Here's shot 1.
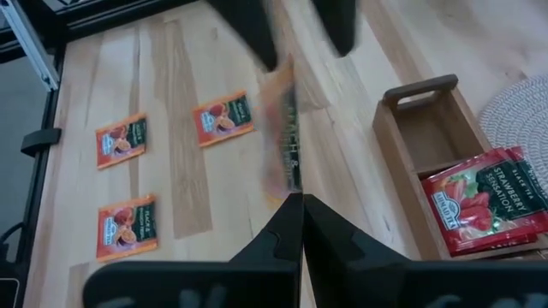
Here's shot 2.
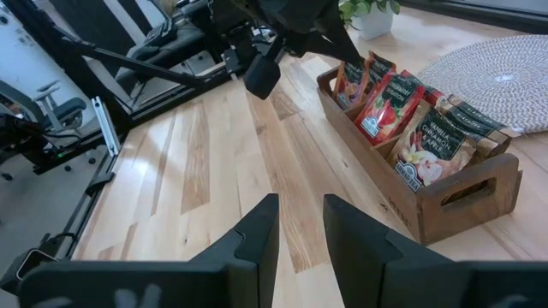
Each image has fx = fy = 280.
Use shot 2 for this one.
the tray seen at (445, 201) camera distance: 206 mm.
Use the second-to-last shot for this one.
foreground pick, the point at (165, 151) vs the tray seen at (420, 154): The tray seen at (420, 154).
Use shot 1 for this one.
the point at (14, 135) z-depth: 425 mm.
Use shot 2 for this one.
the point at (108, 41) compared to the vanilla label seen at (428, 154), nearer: The vanilla label seen at (428, 154).
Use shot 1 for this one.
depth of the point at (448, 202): 235 mm.
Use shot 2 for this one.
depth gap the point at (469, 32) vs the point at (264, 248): 368 mm.
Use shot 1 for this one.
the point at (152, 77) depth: 426 mm.
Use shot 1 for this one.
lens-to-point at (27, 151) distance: 403 mm.
